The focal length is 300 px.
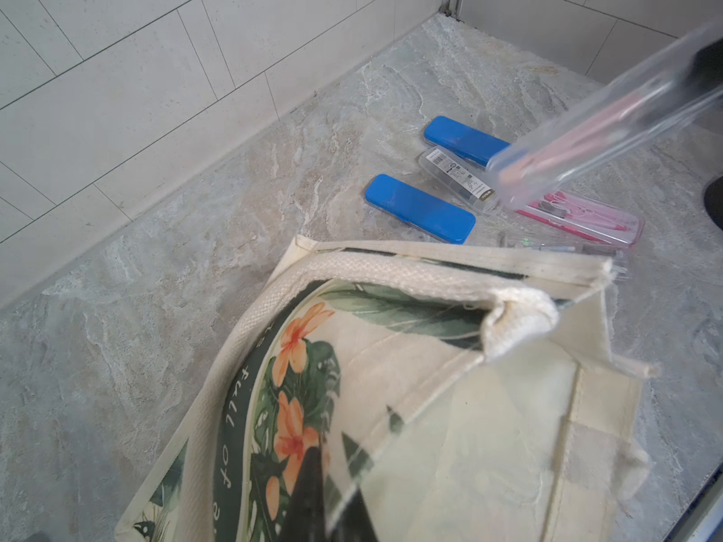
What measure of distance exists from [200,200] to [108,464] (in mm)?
370

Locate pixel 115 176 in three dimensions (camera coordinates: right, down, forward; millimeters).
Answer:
(-389, -140, 441)

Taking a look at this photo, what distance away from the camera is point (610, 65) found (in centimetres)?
60.4

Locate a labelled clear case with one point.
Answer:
[456,180]

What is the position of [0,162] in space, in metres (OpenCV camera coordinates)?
(-0.463, -0.132, 0.343)

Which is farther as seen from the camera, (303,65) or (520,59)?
(520,59)

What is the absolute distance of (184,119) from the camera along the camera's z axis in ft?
1.535

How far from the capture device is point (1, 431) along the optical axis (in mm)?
335

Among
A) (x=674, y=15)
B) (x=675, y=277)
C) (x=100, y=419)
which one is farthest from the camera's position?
(x=674, y=15)

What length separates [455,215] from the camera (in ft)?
1.457

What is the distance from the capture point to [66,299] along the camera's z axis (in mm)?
417

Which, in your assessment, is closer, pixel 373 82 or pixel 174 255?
pixel 174 255

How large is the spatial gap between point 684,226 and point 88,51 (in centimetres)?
77.6

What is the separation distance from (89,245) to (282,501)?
0.578 metres

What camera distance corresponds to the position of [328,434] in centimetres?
8.2

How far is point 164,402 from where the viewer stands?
348mm

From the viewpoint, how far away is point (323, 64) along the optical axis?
1.909 feet

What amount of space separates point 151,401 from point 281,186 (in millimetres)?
344
